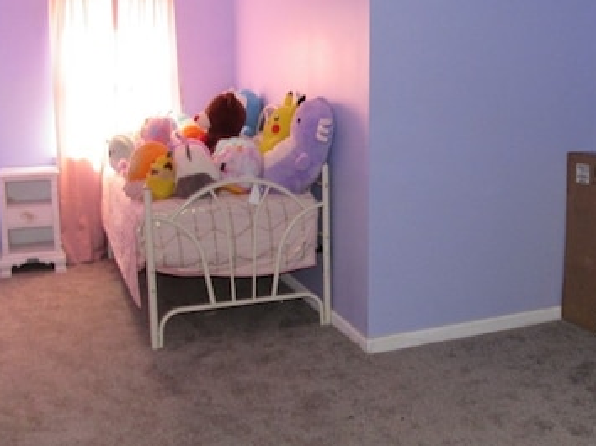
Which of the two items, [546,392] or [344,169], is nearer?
[546,392]

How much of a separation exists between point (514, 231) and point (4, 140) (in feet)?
11.0

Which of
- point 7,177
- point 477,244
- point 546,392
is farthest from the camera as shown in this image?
point 7,177

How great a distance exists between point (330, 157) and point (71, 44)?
221 centimetres

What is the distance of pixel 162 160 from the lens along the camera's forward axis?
12.9 feet

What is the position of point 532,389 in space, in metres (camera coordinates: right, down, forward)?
(0.97, 0.68, 3.08)

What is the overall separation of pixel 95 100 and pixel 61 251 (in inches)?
40.1

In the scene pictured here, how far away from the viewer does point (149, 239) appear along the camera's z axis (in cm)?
350

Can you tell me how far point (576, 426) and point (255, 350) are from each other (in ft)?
4.84

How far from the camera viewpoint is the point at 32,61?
5.05 metres

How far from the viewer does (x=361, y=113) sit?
3398 millimetres

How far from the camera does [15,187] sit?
5.04 metres

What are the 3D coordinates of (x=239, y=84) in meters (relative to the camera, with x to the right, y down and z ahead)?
(-0.42, -1.00, 5.43)

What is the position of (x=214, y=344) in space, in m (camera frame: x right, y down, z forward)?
(-0.39, 0.57, 3.68)

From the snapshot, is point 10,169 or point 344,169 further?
point 10,169

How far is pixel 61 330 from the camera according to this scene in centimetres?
393

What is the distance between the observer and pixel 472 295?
366 cm

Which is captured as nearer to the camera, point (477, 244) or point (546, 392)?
point (546, 392)

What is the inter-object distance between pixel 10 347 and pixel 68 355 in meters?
0.32

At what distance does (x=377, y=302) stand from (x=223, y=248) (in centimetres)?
79

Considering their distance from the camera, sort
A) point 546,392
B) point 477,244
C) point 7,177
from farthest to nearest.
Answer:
point 7,177, point 477,244, point 546,392

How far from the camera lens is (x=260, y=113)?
188 inches

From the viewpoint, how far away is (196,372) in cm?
337
